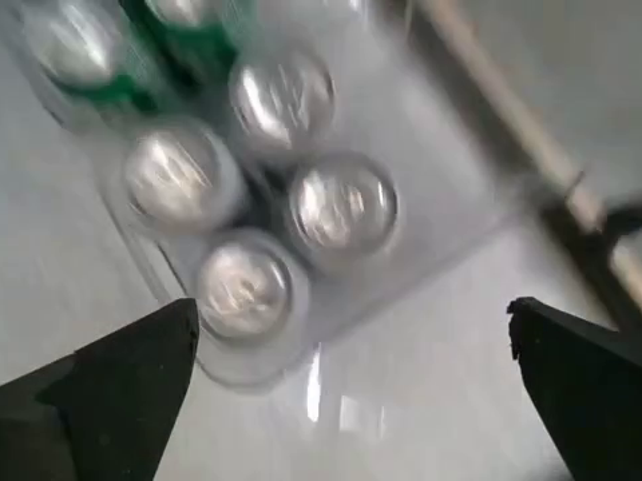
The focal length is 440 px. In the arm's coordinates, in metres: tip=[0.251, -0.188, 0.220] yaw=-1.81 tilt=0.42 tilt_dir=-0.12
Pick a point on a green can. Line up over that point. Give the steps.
Green can: at (91, 51)
Where the gripper would land: (342, 283)
Error right in the picture ≈ -0.139 m
Error up in the picture ≈ 0.132 m
Picture right, in the arm's axes = (cos(yaw), sin(yaw)) = (cos(-1.81), sin(-1.81)) = (-0.237, -0.972)
Picture up, in the arm's axes = (-sin(yaw), cos(yaw)) = (0.972, -0.237)
Move = error right × picture right + error up × picture up = -0.139 × (-0.237, -0.972) + 0.132 × (0.972, -0.237) = (0.161, 0.104) m
Goal = tip + move = (0.251, -0.188) + (0.161, 0.104) = (0.412, -0.084) m
Distance to move = √(0.161² + 0.104²) = 0.192 m
Lined up before moving (within 0.02 m)? 0.192 ≥ 0.02, so no
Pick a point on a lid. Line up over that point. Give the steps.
Lid: at (282, 88)
Where the gripper would land: (342, 283)
Error right in the picture ≈ -0.031 m
Error up in the picture ≈ 0.103 m
Picture right, in the arm's axes = (cos(yaw), sin(yaw)) = (cos(-1.81), sin(-1.81)) = (-0.237, -0.972)
Picture up, in the arm's axes = (-sin(yaw), cos(yaw)) = (0.972, -0.237)
Move = error right × picture right + error up × picture up = -0.031 × (-0.237, -0.972) + 0.103 × (0.972, -0.237) = (0.107, 0.006) m
Goal = tip + move = (0.251, -0.188) + (0.107, 0.006) = (0.358, -0.182) m
Distance to move = √(0.107² + 0.006²) = 0.107 m
Lined up before moving (within 0.02 m)? 0.107 ≥ 0.02, so no
